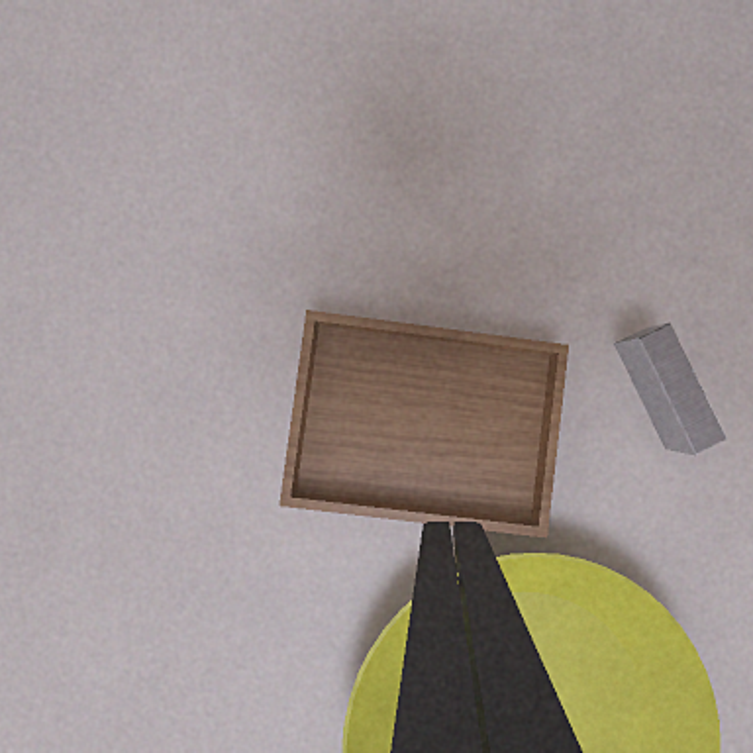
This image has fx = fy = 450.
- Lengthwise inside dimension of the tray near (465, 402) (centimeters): 10.7
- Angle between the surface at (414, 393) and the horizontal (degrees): 0
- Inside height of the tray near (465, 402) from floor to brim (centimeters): 1.1
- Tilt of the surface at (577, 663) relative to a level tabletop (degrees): 0
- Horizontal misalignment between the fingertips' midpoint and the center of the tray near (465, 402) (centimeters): 2.2
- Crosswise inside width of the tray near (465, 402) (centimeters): 7.6
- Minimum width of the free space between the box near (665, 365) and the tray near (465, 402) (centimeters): 2.7
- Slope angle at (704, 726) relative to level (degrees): 41
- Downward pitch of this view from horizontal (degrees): 87
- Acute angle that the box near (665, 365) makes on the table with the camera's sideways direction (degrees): 65
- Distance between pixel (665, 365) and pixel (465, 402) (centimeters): 8.7
